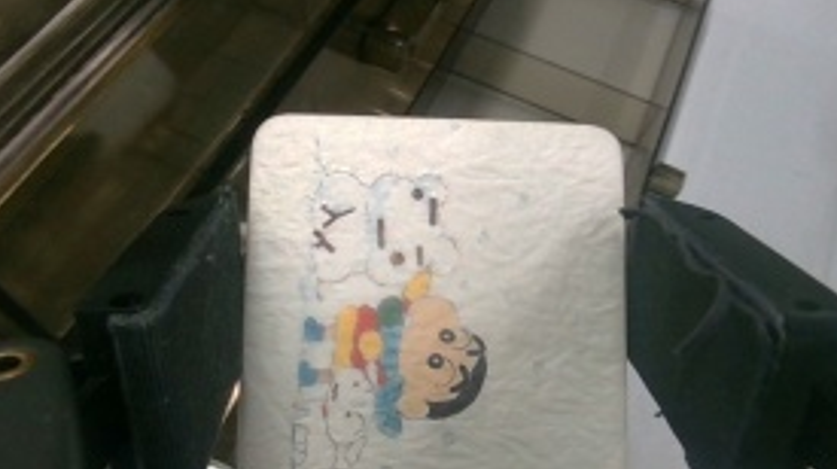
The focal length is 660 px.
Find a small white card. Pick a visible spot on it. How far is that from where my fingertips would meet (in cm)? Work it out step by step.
Where the fingertips would meet: at (419, 276), depth ≈ 10.8 cm
Small white card: at (436, 373), depth ≈ 8.8 cm
Ahead = object depth - fingertip depth = 8.8 - 10.8 = -2.0 cm
Right of the fingertips ≈ 0.2 cm
Down from the fingertips ≈ 1.4 cm
Straight-line distance = √(ahead² + right² + down²) = √((-2.0)² + 0.2² + 1.4²) = 2.4 cm
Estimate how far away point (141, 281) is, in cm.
7.4
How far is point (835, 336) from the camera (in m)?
0.068
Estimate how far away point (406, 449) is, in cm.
8.7
